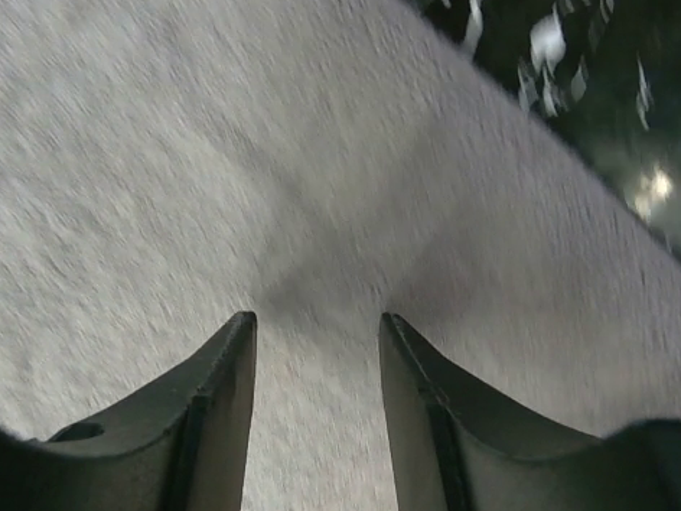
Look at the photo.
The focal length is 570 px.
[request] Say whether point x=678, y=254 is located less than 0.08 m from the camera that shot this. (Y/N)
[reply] N
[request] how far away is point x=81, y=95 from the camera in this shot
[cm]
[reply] Around 14.8 cm.
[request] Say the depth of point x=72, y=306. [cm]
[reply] Around 18.2 cm.
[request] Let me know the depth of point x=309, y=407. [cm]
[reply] That's 18.2 cm.
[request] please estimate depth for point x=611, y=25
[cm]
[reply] 11.8 cm, roughly.
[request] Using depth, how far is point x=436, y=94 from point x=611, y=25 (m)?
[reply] approx 0.038 m
